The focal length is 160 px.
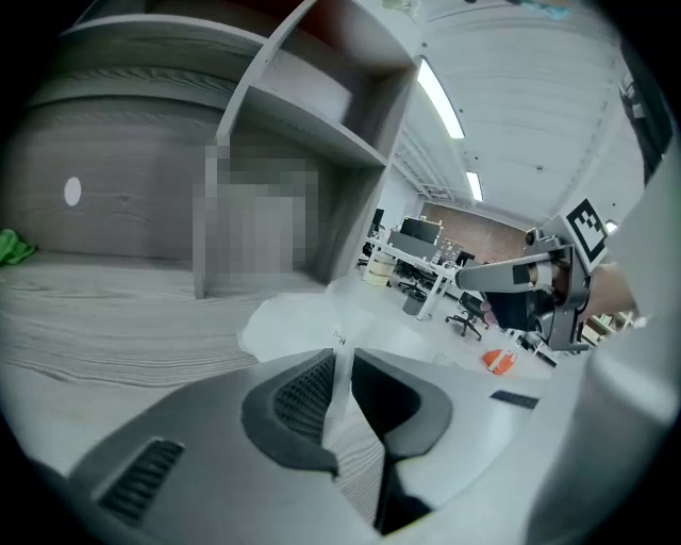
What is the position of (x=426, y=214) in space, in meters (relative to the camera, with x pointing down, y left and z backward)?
(-1.832, -2.629, -4.471)

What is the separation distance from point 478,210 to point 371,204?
5076 millimetres

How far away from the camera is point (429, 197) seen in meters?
4.086

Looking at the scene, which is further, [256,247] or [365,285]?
[365,285]

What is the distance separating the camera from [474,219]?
354.8 cm

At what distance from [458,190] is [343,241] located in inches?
177.97

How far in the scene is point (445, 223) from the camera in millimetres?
4099

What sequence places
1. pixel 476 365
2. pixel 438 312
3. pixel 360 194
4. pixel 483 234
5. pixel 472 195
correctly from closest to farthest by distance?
pixel 360 194 < pixel 476 365 < pixel 438 312 < pixel 472 195 < pixel 483 234

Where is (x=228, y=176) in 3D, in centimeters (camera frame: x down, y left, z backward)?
(-17.0, 19.7, -22.0)

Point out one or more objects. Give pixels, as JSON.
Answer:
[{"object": "pack", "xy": [309, 318]}]

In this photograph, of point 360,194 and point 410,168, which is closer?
point 360,194

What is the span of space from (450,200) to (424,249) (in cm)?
324.1

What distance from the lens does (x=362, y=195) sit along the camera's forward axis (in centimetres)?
29.5

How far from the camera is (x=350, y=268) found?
32.4 cm

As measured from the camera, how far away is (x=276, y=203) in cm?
29.6

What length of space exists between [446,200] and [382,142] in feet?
16.763

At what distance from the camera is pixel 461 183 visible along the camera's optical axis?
2.947 meters

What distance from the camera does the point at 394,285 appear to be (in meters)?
3.195
